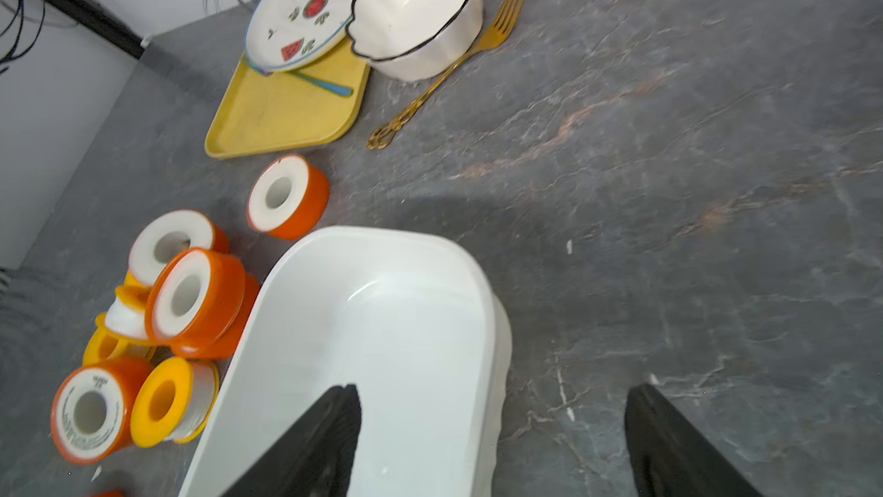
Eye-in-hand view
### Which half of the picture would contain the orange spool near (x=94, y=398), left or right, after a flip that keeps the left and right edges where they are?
left

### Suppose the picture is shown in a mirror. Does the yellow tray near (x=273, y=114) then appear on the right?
yes

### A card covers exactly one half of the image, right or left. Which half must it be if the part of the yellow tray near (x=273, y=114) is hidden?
left

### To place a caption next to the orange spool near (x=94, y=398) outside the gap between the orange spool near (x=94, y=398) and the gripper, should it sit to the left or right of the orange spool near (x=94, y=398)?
left

